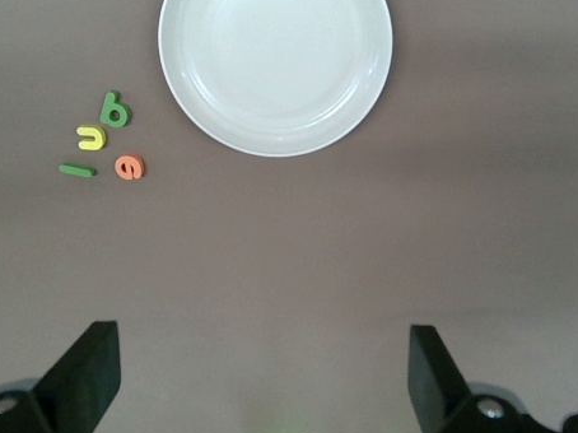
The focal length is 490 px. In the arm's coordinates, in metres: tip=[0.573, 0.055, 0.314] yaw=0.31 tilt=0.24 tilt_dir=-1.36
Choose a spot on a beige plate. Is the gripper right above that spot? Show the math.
Beige plate: at (274, 37)
Going straight down, the gripper lands at: (293, 104)
Error right in the image ≈ -0.017 m
Error up in the image ≈ 0.061 m
Image right, in the arm's axes = (cos(yaw), sin(yaw)) = (cos(0.31), sin(0.31)) = (0.952, 0.305)
Image up, in the arm's axes = (-sin(yaw), cos(yaw)) = (-0.305, 0.952)
Move = error right × image right + error up × image up = -0.017 × (0.952, 0.305) + 0.061 × (-0.305, 0.952) = (-0.035, 0.053) m
New position = tip + move = (0.573, 0.055) + (-0.035, 0.053) = (0.538, 0.108) m
Length of the move = √((-0.035)² + 0.053²) = 0.064 m
Lined up (within 0.02 m)? 0.064 ≥ 0.02, so no
